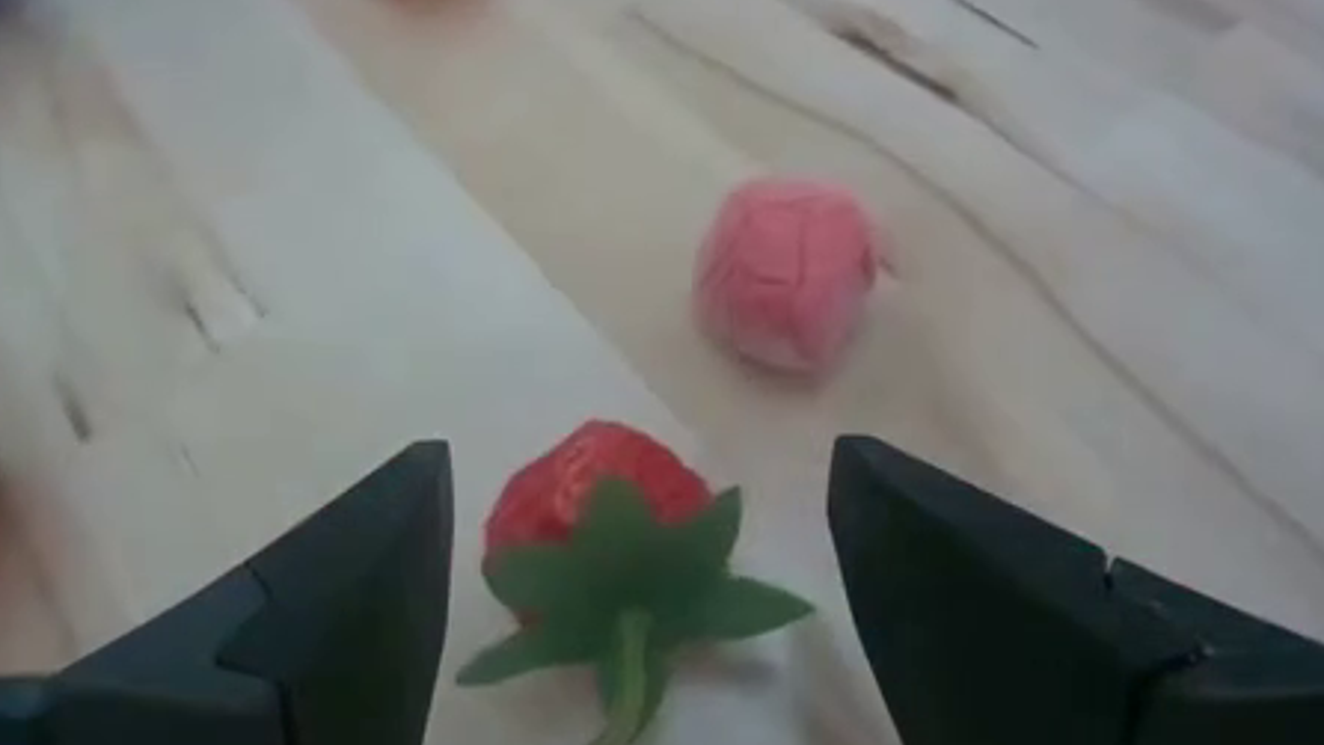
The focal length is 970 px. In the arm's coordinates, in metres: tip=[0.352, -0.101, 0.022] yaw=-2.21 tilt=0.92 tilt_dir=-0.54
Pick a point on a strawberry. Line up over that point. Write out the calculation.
Strawberry: at (604, 523)
Where the gripper would land: (651, 492)
Gap right in the picture ≈ -0.006 m
Gap up in the picture ≈ -0.004 m
Picture right, in the arm's axes = (cos(yaw), sin(yaw)) = (cos(-2.21), sin(-2.21)) = (-0.597, -0.803)
Picture up, in the arm's axes = (-sin(yaw), cos(yaw)) = (0.803, -0.597)
Move = gap right × picture right + gap up × picture up = -0.006 × (-0.597, -0.803) + (-0.004) × (0.803, -0.597) = (0.000, 0.007) m
New position = tip + move = (0.352, -0.101) + (0.000, 0.007) = (0.352, -0.094) m
Distance to move = √(0.000² + 0.007²) = 0.007 m
Lined up before moving (within 0.02 m)? 0.007 < 0.02, so yes
